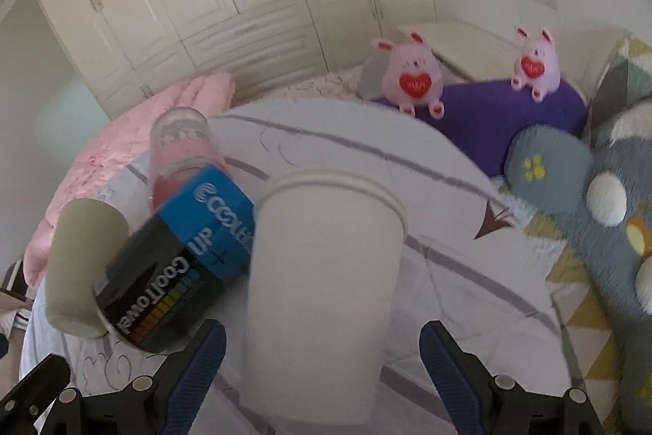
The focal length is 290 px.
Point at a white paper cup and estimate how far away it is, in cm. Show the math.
Position in the image: (330, 230)
Endpoints: (249, 287), (391, 304)
Size in the image = √((391 - 249)² + (304 - 287)²) = 143 px
Real size ≈ 5.5 cm
Distance = focal length · real size / size in the image = 290 · 5.5 / 143 = 11.2 cm
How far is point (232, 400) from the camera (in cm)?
13.4
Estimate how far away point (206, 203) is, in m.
0.14
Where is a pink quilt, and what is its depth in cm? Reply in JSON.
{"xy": [121, 141], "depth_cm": 91.4}
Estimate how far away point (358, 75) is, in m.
1.16
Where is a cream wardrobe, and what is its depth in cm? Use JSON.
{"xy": [299, 15], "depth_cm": 128.9}
